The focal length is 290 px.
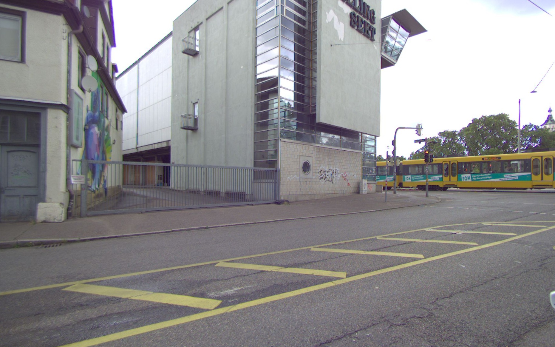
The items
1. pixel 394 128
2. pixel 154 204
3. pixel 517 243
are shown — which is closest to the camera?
pixel 517 243

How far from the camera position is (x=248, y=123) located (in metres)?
19.2

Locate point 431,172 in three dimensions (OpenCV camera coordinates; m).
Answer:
(16.86, -0.08, 32.09)

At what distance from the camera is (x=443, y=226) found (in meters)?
8.43

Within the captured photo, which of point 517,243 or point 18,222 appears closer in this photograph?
point 517,243

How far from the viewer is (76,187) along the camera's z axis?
38.1ft

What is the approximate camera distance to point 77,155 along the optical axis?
1176 centimetres

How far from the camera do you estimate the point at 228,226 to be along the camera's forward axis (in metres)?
9.14

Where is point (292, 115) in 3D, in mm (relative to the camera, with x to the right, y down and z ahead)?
(1035, -3784, 20149)

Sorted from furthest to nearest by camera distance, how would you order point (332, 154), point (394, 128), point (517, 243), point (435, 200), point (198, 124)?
point (394, 128) > point (198, 124) > point (332, 154) > point (435, 200) > point (517, 243)

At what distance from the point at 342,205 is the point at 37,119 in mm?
12725

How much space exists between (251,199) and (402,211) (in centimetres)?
757

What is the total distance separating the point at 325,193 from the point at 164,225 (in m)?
13.5

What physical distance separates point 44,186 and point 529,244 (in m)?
13.2

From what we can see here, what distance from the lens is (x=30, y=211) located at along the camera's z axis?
942 centimetres

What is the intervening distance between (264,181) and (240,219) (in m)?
8.02

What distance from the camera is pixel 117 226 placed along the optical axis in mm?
8905

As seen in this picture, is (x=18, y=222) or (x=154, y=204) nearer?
(x=18, y=222)

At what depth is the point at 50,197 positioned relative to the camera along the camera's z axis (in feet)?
30.9

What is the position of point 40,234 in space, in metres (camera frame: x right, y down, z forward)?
(-5.98, 1.47, 7.44)

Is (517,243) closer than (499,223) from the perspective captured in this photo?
Yes

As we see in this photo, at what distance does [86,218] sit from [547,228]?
1393cm

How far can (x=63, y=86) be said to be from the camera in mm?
10164
